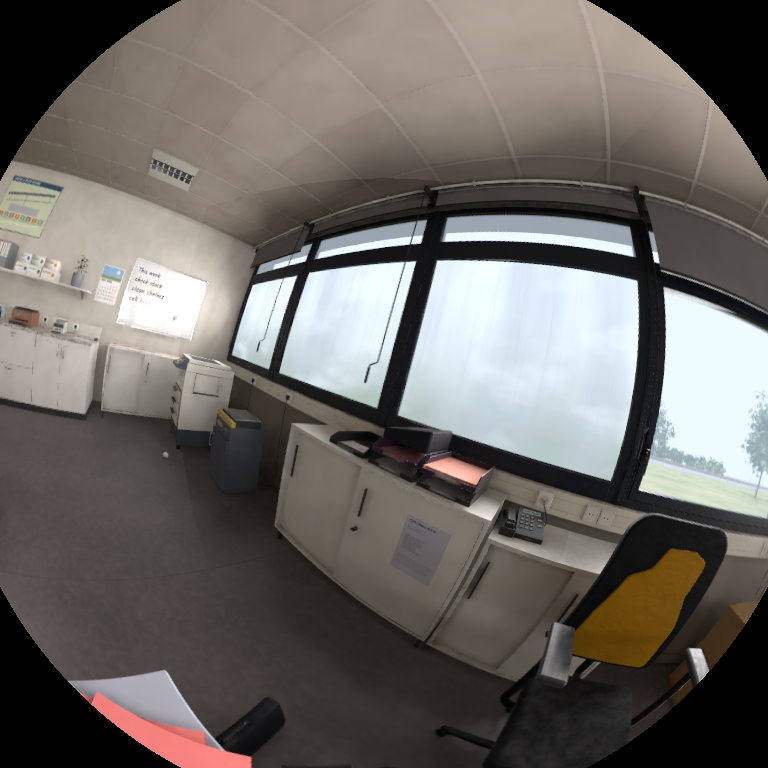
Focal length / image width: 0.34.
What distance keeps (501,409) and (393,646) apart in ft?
4.685

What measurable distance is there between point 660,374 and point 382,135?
6.994 feet

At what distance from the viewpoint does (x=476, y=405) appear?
1422 millimetres

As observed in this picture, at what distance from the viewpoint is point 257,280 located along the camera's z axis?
3.341 metres

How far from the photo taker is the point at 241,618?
2.539 feet

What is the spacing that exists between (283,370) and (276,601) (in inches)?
82.50

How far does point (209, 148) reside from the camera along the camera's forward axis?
1203 millimetres

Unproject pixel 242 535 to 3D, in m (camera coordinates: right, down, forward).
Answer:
(-0.994, 1.064, 1.437)

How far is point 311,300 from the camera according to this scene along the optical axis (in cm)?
246.4

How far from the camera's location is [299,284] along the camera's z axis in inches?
102.12

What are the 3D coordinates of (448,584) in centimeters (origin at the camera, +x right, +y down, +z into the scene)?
(27.3, 84.9, 85.8)

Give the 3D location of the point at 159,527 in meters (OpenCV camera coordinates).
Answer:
(-1.470, 0.940, 1.077)

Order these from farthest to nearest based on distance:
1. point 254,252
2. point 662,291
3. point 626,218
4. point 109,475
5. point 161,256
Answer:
point 254,252 > point 161,256 > point 109,475 > point 626,218 > point 662,291

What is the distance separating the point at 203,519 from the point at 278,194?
2.937 metres

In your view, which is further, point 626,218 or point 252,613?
point 626,218

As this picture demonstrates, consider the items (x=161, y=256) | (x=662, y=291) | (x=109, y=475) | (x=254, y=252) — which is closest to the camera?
(x=662, y=291)

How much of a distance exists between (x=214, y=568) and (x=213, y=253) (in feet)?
12.588

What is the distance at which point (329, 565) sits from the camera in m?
1.270

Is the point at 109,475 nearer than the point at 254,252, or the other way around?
the point at 109,475

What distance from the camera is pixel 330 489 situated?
4.388 ft

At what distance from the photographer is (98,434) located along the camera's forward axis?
1519 millimetres

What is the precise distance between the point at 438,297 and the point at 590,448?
1308 millimetres

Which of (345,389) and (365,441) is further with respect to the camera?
(345,389)
